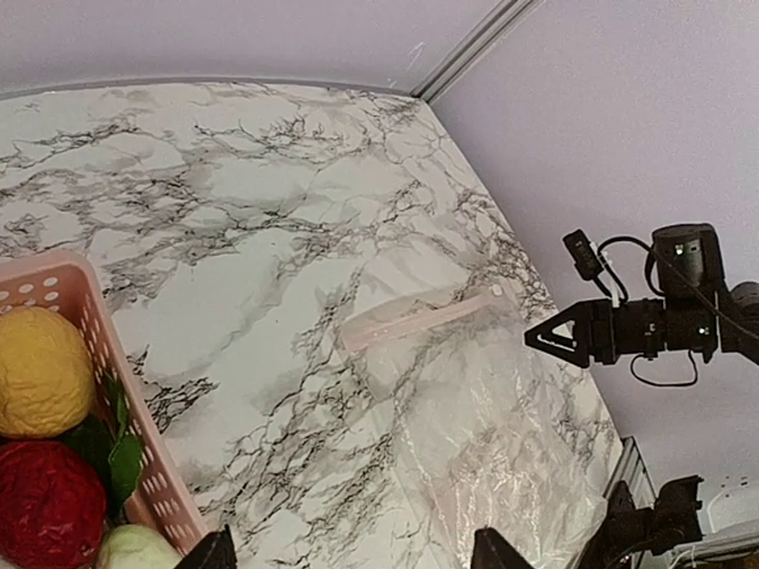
If you push the red ball sideways from its left side, as seen from the camera, does it move away from the gripper or toward the gripper?
Answer:
toward the gripper
To centre the red ball in the photo, should the red ball be slid right or left, as seen from the camera?
Answer:
right
